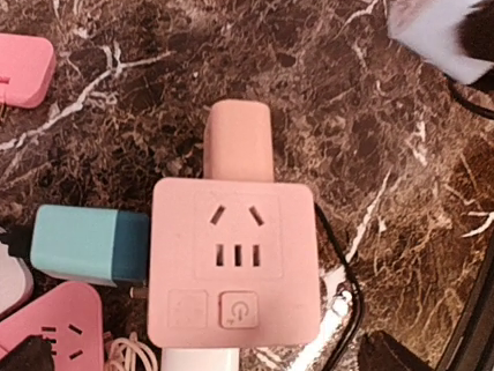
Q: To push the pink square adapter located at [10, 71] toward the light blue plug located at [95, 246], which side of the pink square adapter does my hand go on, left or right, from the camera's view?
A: left
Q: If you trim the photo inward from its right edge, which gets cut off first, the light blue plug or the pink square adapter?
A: the light blue plug
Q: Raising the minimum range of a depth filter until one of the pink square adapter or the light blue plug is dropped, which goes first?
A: the light blue plug
